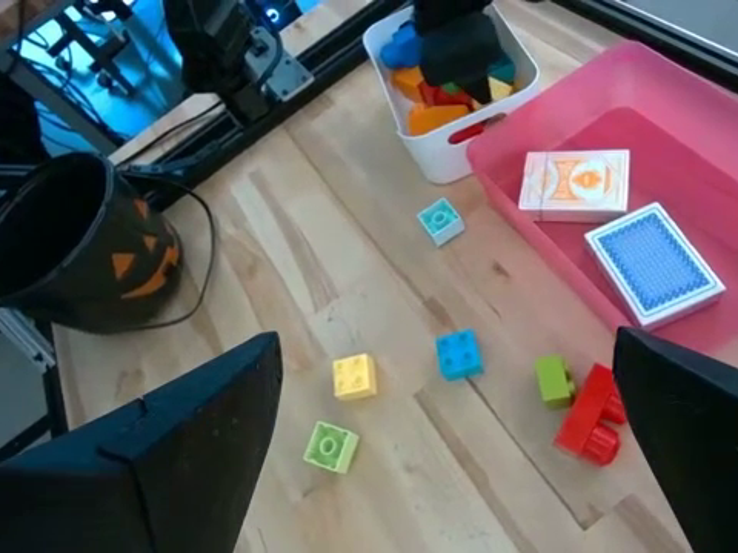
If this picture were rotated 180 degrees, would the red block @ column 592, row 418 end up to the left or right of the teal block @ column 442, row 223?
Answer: left
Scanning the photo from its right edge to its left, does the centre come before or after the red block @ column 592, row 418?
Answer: after
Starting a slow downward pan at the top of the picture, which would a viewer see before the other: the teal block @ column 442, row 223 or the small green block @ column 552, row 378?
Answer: the teal block
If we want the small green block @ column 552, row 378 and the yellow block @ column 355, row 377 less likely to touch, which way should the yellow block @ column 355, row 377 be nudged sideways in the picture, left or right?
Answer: left
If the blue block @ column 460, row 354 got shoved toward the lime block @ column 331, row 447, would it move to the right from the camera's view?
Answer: no
